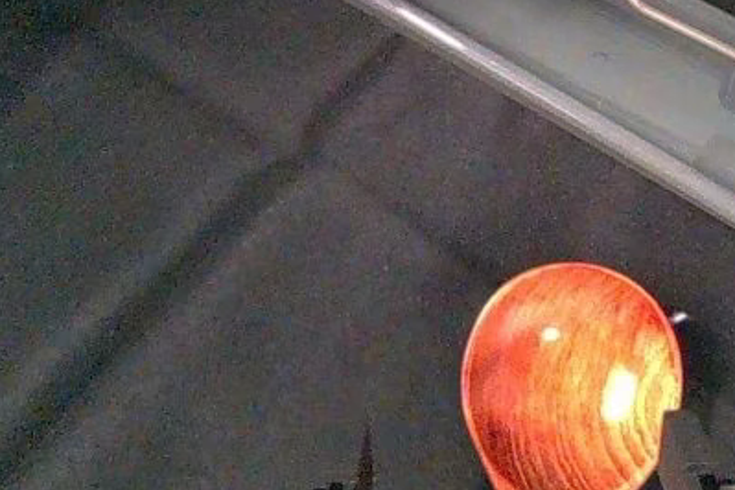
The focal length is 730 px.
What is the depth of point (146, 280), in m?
0.249
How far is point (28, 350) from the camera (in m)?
0.242
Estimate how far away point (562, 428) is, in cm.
20.4
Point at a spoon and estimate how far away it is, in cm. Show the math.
Pixel: (571, 358)
Endpoints: (477, 449), (681, 385)
Size in pixels = sqrt((681 - 477)**2 + (449 - 385)**2) = 214 px
Actual size ~ 5.9 cm
Distance from the camera = focal length * actual size / size in pixels = 730 * 5.9 / 214 = 20.1 cm
